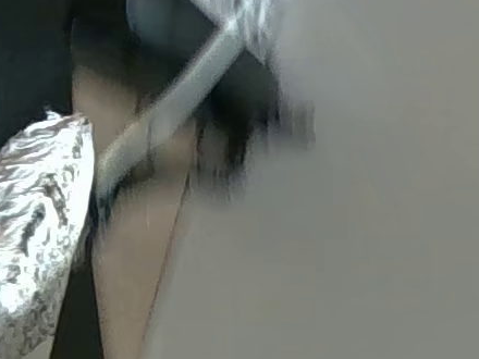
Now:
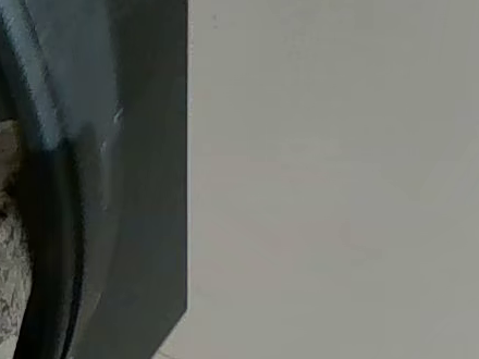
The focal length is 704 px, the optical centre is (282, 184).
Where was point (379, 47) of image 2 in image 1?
[362, 326]
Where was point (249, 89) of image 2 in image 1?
[254, 358]
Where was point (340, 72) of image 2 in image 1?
[329, 346]
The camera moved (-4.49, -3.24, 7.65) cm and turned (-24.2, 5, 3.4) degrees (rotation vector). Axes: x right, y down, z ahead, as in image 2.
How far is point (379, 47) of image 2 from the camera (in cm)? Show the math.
In image 1: (362, 326)
Lens distortion: small
With the camera's turn undone = (362, 326) rotated by (24.2, -5, -3.4) degrees = (299, 21)
Disparity in x = 299 - 379 = -80 px
Pixels from centre = 299 - 282 = 17 px
Depth = (focal length * move right - pixels from centre * move ahead) / disparity = (704 * (-4.49) - 17 * 7.65) / (-80) = (-3160.96 - 130.05) / (-80) = -3291.01 / (-80) = 41.1 cm
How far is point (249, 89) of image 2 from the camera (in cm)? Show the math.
In image 1: (254, 358)
Lens distortion: small
With the camera's turn undone = (254, 358) rotated by (24.2, -5, -3.4) degrees = (193, 59)
Disparity in x = 193 - 249 = -56 px
Pixels from centre = 193 - 282 = -89 px
Depth = (focal length * move right - pixels from centre * move ahead) / disparity = (704 * (-4.49) - (-89) * 7.65) / (-56) = (-3160.96 - (-680.85)) / (-56) = -2480.11 / (-56) = 44.3 cm
